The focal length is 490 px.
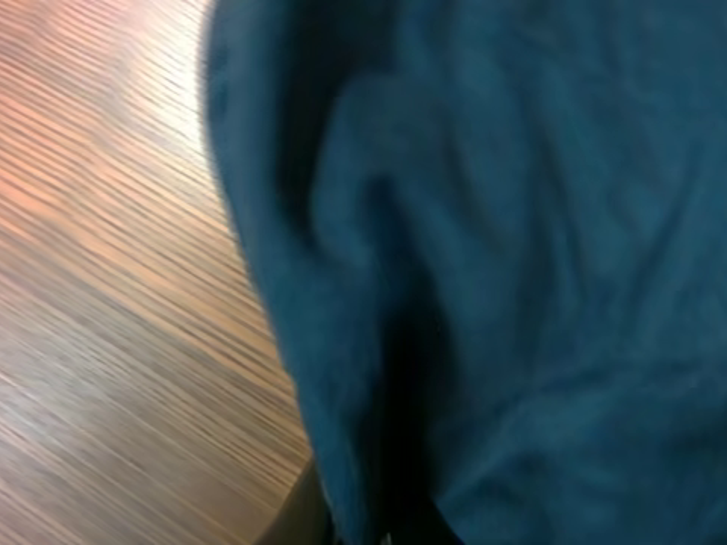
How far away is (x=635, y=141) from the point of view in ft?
0.447

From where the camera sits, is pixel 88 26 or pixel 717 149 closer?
pixel 717 149

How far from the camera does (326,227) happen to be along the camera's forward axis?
0.498 feet

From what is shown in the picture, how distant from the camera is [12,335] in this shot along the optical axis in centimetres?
17.0

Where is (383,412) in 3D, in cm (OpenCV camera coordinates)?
(0.6, 4.2, 14.9)

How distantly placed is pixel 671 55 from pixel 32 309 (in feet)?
0.706

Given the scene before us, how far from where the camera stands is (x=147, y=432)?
162 millimetres

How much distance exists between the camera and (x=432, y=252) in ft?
0.481

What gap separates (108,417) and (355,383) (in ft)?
0.281

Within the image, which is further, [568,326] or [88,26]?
[88,26]

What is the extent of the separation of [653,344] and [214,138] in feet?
0.475

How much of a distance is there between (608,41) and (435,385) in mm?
110

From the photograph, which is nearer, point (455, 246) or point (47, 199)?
point (455, 246)

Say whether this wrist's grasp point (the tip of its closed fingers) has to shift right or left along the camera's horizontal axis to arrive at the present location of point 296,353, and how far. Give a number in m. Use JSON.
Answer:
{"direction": "left", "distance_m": 0.022}

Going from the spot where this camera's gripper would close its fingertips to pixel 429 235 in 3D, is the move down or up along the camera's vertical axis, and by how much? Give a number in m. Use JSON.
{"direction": "up", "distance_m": 0.046}

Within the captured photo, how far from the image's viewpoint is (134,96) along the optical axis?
163 millimetres

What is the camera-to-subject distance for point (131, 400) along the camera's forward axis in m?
0.163

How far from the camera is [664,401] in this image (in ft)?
0.444

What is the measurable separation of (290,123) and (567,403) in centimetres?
11.7

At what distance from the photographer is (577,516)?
0.457ft

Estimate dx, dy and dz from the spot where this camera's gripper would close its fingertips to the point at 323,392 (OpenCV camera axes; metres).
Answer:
(-0.013, 0.002, 0.055)

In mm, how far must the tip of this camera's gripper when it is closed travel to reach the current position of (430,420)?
55

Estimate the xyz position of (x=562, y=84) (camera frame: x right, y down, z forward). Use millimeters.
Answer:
(57, -54, 139)

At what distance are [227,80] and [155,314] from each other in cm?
7.9

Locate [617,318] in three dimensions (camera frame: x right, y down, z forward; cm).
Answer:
(7.1, 1.3, 13.7)
